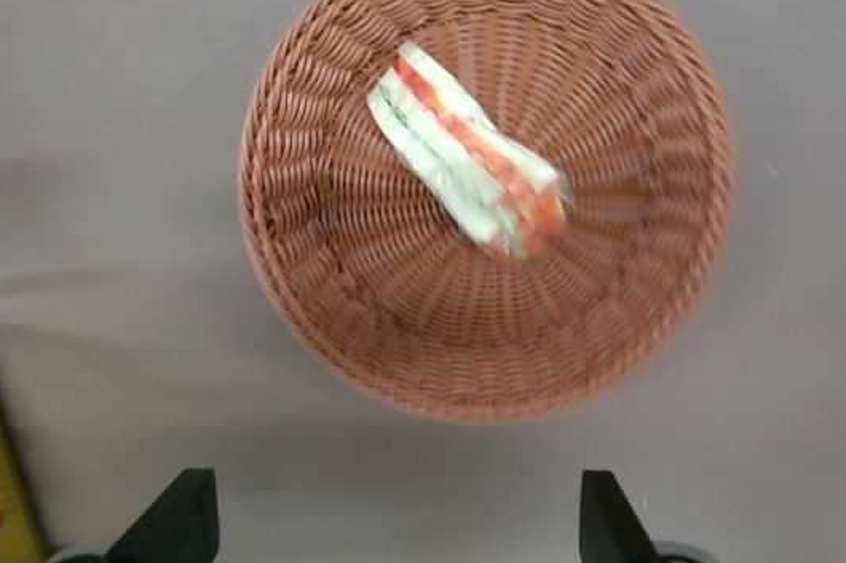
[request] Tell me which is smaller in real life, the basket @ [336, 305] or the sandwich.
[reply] the sandwich
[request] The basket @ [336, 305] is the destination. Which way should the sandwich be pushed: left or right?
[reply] left
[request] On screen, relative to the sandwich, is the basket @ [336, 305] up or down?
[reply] down
